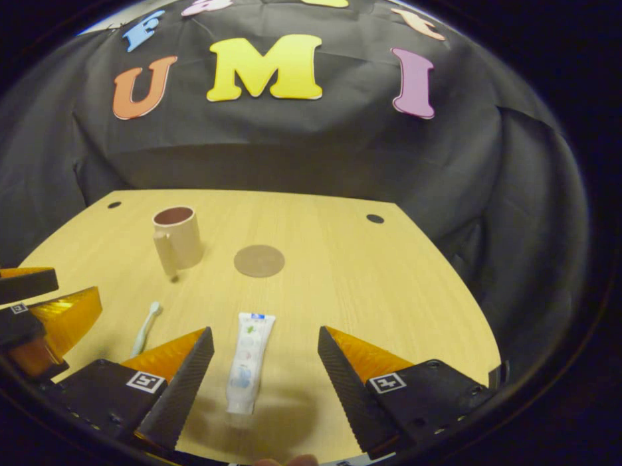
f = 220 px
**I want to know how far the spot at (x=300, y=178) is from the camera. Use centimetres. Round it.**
roughly 70 centimetres

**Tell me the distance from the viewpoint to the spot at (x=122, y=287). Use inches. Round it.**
roughly 11 inches

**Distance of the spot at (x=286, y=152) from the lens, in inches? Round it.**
roughly 26 inches

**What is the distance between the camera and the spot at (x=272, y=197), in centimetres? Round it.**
roughly 68 centimetres

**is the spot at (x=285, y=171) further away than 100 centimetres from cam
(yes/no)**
no

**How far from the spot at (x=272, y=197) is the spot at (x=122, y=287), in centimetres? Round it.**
roughly 52 centimetres

